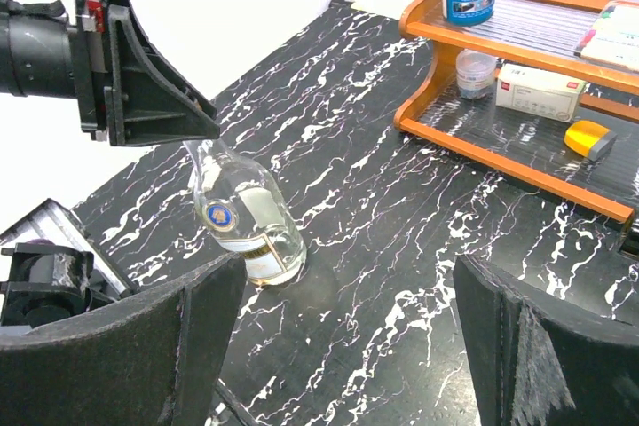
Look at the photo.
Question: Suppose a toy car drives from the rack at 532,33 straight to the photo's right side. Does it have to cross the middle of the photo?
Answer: No.

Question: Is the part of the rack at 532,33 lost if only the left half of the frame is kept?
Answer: Yes.

